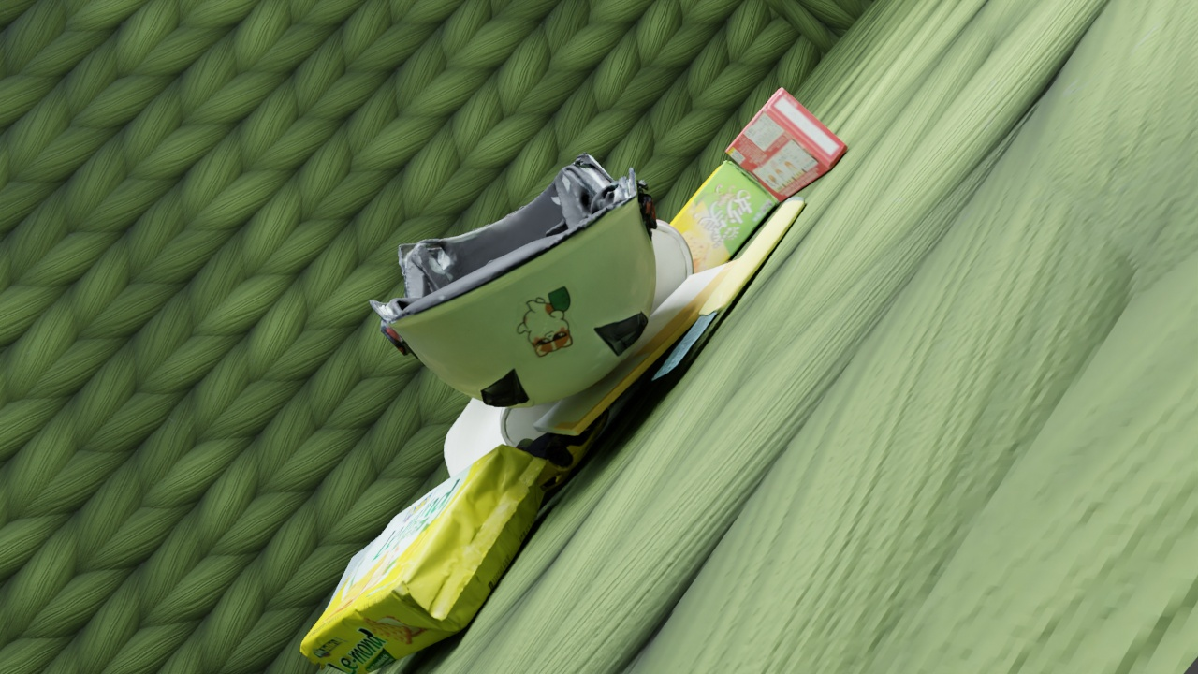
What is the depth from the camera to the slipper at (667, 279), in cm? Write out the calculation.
Edges: (682, 237), (511, 444)
True size across the view ≈ 26.5 cm
Apparent size = sqrt((682 - 511)^2 + (444 - 237)^2) = 268 px
Focal length ≈ 860 px
Distance = focal length * true size / apparent size = 860 * 26.5 / 268 = 85.0 cm
